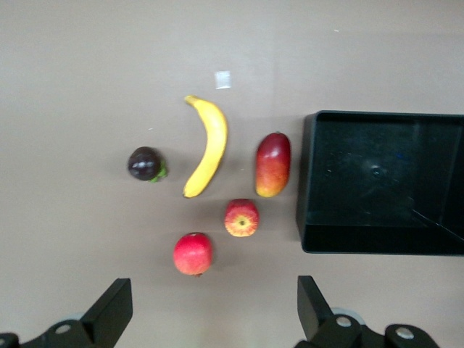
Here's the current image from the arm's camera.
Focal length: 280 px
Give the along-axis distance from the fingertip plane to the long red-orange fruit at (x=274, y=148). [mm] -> about 329 mm
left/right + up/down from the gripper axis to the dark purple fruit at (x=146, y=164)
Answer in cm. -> 14.6 cm left, 5.4 cm up
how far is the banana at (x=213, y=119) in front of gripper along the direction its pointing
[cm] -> about 34.4 cm
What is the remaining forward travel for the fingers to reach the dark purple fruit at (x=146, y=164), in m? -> about 0.336 m
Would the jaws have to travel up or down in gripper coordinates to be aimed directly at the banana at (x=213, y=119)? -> up
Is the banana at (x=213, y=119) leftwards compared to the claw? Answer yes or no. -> yes
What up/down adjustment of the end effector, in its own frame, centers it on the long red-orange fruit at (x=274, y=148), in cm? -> 8.2 cm up
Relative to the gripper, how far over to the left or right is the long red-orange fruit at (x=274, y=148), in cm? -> 7.9 cm right
